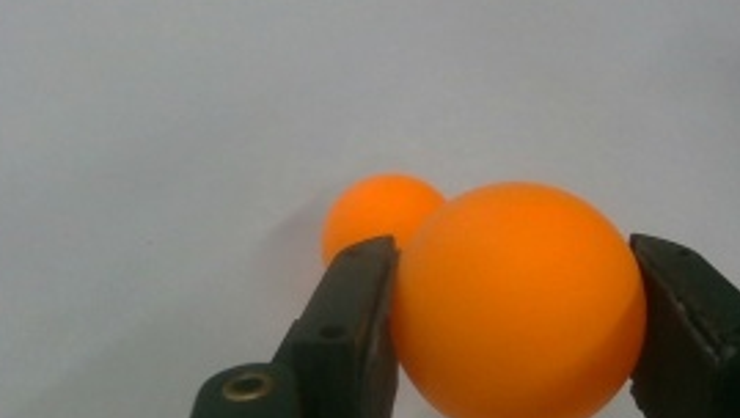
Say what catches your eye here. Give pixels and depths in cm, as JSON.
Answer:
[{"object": "ball", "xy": [518, 312], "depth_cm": 7.0}]

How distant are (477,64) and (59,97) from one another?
156 mm

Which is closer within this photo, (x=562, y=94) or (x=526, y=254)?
(x=526, y=254)

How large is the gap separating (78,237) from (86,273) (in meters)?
0.013

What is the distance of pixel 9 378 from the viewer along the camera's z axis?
161 mm

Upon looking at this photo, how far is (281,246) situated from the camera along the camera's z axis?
0.632 feet

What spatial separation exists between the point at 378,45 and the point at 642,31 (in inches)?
5.47

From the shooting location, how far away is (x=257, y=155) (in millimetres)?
213

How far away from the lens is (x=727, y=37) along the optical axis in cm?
29.9

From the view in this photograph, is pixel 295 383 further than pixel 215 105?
No

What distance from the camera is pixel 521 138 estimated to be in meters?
0.234

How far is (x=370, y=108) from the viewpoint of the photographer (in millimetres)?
233

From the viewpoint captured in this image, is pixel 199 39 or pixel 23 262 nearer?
pixel 23 262

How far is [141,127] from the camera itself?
0.703ft

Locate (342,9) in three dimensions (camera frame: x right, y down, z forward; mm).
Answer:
(-11, -85, 267)

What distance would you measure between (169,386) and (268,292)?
1.45 inches

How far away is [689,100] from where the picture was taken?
0.863ft

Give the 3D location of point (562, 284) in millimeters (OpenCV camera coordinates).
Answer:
(23, 9, 69)
